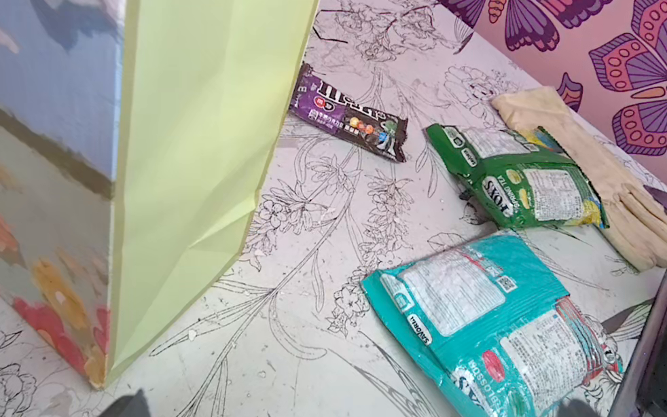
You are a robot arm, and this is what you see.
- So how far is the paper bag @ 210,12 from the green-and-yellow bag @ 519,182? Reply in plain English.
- The actual distance between the paper bag @ 210,12 and the green-and-yellow bag @ 519,182 is close to 0.346 metres.
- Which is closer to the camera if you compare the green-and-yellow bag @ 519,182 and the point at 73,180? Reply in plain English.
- Out of the green-and-yellow bag @ 519,182 and the point at 73,180, closest to the camera is the point at 73,180.
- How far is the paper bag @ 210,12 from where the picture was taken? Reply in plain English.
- The paper bag @ 210,12 is at a depth of 0.135 metres.
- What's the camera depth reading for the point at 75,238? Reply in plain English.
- The camera's distance to the point at 75,238 comes out to 0.175 metres.
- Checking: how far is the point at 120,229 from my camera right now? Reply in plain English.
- The photo places the point at 120,229 at a depth of 0.162 metres.
